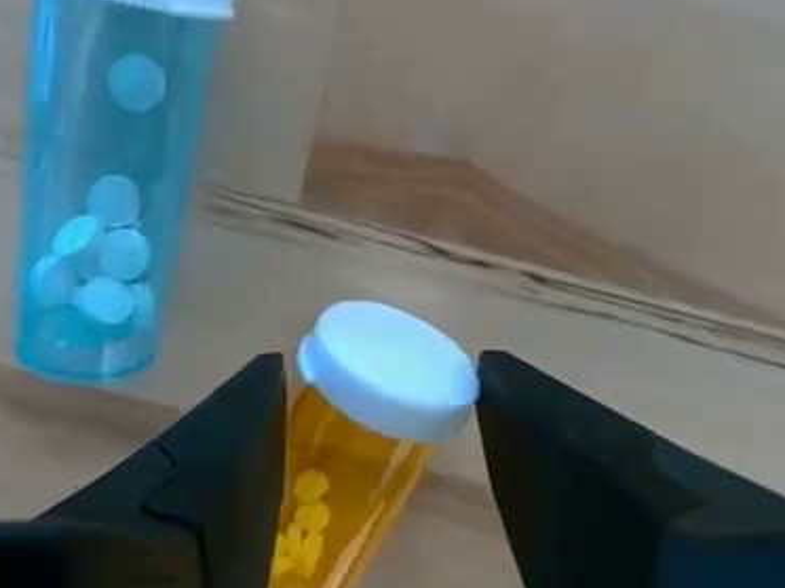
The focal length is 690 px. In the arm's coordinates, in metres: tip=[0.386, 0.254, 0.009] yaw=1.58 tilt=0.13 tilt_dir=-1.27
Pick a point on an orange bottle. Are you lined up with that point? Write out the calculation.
Orange bottle: pixel (347, 462)
Spot straight below the gripper: (394, 377)
Error right in the picture ≈ -0.007 m
Error up in the picture ≈ -0.013 m
Picture right, in the arm's axes = (cos(yaw), sin(yaw)) = (cos(1.58), sin(1.58)) = (-0.009, 1.000)
Picture up, in the arm's axes = (-sin(yaw), cos(yaw)) = (-1.000, -0.009)
Move = error right * picture right + error up * picture up = -0.007 * (-0.009, 1.000) + (-0.013) * (-1.000, -0.009) = (0.013, -0.007) m
Target = tip + move = (0.386, 0.254) + (0.013, -0.007) = (0.399, 0.247) m
Length of the move = sqrt(0.013^2 + (-0.007)^2) = 0.015 m
Lined up (within 0.02 m)? 0.015 < 0.02, so yes
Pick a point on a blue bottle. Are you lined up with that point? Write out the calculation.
Blue bottle: pixel (108, 167)
Spot straight below the gripper: (394, 377)
Error right in the picture ≈ -0.044 m
Error up in the picture ≈ 0.032 m
Picture right, in the arm's axes = (cos(yaw), sin(yaw)) = (cos(1.58), sin(1.58)) = (-0.009, 1.000)
Picture up, in the arm's axes = (-sin(yaw), cos(yaw)) = (-1.000, -0.009)
Move = error right * picture right + error up * picture up = -0.044 * (-0.009, 1.000) + 0.032 * (-1.000, -0.009) = (-0.032, -0.044) m
Target = tip + move = (0.386, 0.254) + (-0.032, -0.044) = (0.354, 0.210) m
Length of the move = sqrt((-0.032)^2 + (-0.044)^2) = 0.054 m
Lined up (within 0.02 m)? 0.054 >= 0.02, so no
